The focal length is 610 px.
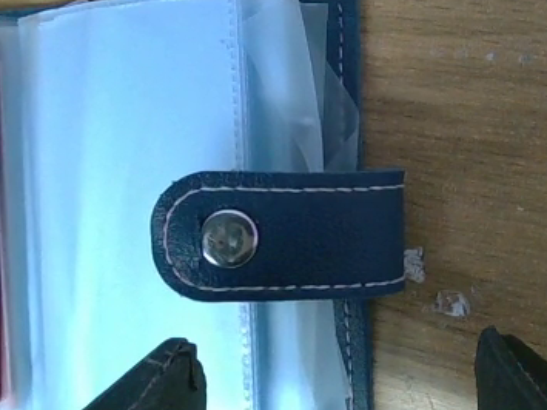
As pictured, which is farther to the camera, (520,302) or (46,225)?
(46,225)

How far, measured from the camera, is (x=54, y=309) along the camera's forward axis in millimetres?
140

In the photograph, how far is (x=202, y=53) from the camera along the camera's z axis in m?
0.116

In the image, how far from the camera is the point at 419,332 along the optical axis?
0.390 ft

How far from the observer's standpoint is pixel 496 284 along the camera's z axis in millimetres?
112

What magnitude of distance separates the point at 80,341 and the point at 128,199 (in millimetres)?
34

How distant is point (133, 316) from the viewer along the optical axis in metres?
0.130

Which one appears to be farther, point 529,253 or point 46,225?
point 46,225

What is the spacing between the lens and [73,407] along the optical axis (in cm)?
14.1

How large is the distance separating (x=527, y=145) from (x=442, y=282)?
31mm

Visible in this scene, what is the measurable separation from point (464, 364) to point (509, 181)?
0.037m

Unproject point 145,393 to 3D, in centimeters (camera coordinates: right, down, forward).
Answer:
(-1.5, 2.3, 7.7)

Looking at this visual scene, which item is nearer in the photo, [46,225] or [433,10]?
[433,10]

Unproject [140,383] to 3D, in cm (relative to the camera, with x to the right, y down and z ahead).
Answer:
(-1.7, 2.3, 8.0)

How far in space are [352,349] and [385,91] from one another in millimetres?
51

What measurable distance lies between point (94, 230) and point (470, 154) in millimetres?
79

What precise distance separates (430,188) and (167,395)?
2.44 inches

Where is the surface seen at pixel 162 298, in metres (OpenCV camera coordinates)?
(-0.022, 0.019, 0.127)

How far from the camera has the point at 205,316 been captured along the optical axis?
12.3cm

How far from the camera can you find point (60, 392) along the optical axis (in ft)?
0.467

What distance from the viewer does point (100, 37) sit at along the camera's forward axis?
12.6cm
